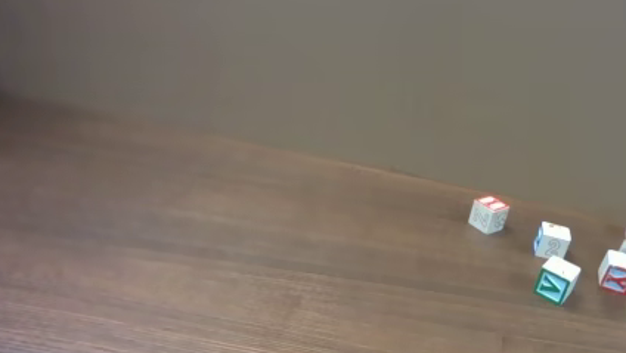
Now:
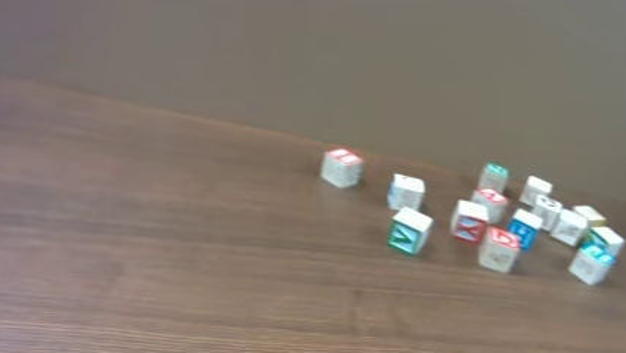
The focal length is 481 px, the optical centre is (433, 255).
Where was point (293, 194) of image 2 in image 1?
[443, 238]
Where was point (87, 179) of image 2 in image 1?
[274, 221]
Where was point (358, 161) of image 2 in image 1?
[504, 208]
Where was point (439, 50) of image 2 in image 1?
[588, 100]
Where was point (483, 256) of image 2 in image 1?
out of view
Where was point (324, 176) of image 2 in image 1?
[471, 222]
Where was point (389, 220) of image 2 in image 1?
[536, 268]
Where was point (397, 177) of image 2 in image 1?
[544, 225]
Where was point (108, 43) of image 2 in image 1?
[294, 106]
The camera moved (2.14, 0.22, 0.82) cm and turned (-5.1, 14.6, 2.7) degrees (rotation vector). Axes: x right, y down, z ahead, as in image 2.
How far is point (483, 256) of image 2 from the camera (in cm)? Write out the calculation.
Match in image 1: out of view, so can't triangulate
Depth ≈ 47.1 cm
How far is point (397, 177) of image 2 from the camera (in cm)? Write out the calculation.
Match in image 1: (544, 225)
Lens distortion: small
Corrected for the turn = (544, 225) rotated by (5.1, -14.6, -2.7) degrees = (417, 180)
Parallax in x = 417 − 397 = 20 px
Pixels from centre = 417 − 433 = -16 px
Depth = (focal length × move right − pixels from centre × move ahead) ÷ parallax = (481 × 2.14 − (-16) × 0.82) ÷ 20 = (1029.34 − (-13.12)) ÷ 20 = 1042.46 ÷ 20 = 52.1 cm
